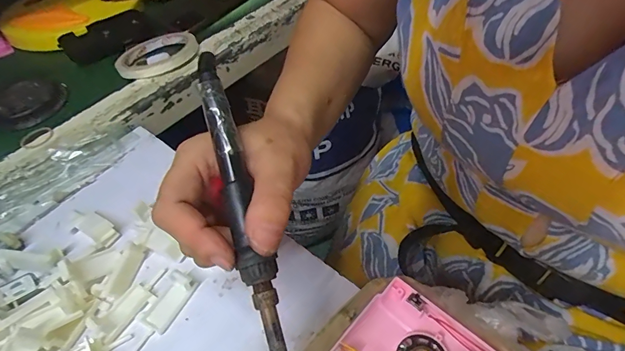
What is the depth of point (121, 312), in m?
0.265
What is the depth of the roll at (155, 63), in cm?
46.0
